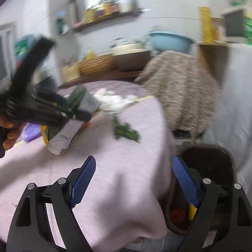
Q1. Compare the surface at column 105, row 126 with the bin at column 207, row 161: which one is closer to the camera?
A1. Closer: the surface at column 105, row 126

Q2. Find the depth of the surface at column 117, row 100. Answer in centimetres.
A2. The depth is 30.3 centimetres.

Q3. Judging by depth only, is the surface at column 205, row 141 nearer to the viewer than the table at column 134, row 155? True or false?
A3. False.

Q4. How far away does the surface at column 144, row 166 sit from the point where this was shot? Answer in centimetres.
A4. 16.5 centimetres or so.

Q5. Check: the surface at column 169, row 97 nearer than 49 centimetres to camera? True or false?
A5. False.

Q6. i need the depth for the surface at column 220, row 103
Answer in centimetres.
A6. It's 46.6 centimetres away.

